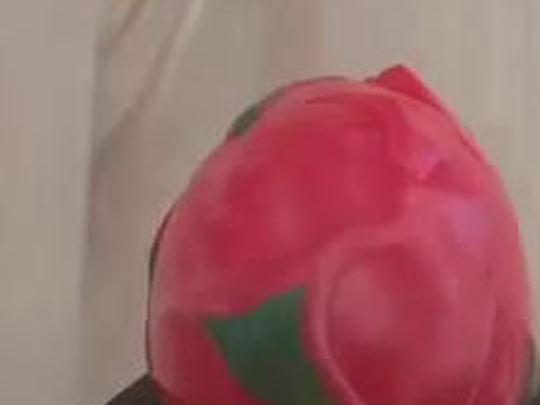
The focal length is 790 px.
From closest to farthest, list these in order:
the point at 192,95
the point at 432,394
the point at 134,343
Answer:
the point at 432,394
the point at 134,343
the point at 192,95

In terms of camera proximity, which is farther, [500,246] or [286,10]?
[286,10]

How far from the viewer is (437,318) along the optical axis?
0.079 m

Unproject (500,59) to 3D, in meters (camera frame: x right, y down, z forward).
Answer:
(0.064, -0.039, 0.222)

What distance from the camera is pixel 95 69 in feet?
0.726

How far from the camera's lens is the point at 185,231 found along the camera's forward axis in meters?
0.091

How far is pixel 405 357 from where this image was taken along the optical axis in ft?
0.258

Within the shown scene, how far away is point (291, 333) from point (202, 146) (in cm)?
13.8

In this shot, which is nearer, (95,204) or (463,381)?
(463,381)

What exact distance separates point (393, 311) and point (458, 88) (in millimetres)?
151

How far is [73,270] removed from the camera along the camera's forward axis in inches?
7.93

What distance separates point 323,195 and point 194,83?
142 mm

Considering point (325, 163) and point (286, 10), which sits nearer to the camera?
point (325, 163)

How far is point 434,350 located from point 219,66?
155 millimetres

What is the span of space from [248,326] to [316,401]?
0.41 inches

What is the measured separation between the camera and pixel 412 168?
0.280 feet

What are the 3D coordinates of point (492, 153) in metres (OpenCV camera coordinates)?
(0.060, -0.013, 0.212)

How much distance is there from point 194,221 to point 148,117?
130 mm

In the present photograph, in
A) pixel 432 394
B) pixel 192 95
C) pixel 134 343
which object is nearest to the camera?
pixel 432 394

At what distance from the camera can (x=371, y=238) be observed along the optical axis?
8.1cm

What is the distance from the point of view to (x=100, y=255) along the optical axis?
0.666 feet

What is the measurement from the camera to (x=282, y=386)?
80mm

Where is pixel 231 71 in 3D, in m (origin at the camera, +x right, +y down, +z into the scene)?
(-0.011, -0.036, 0.221)
